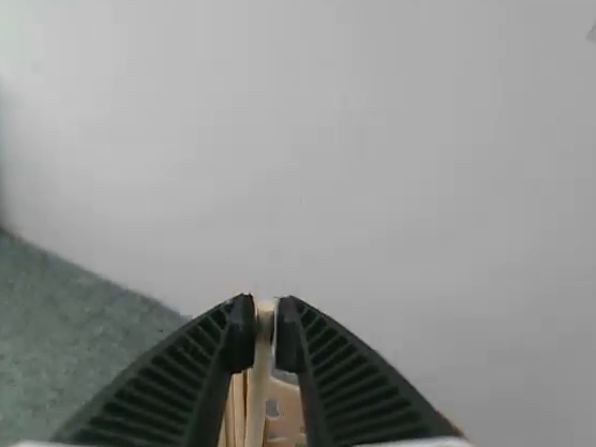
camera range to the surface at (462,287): 36.7 cm
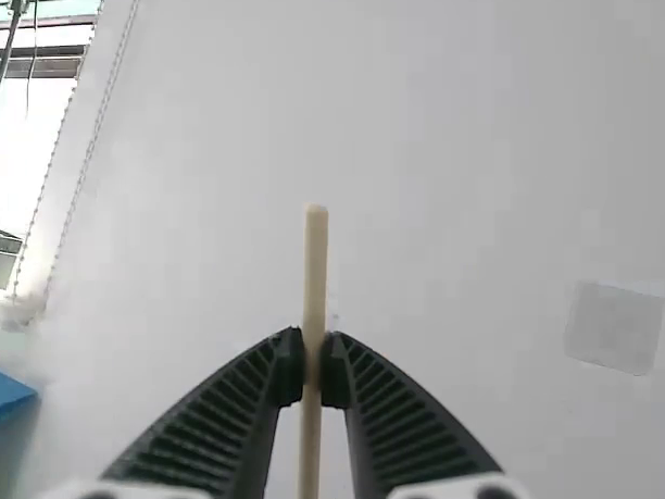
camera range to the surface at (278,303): 43.2 cm
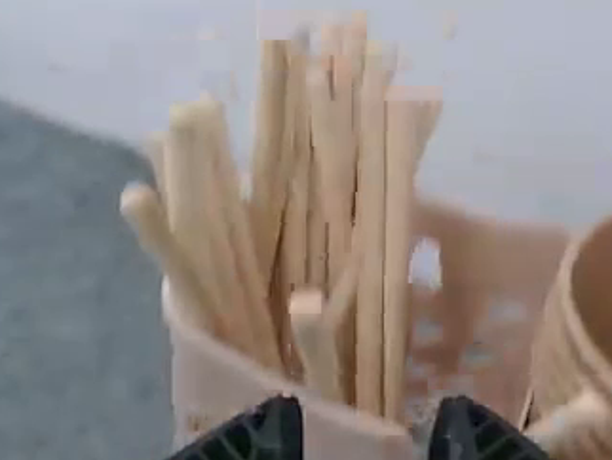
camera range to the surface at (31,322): 34.9 cm
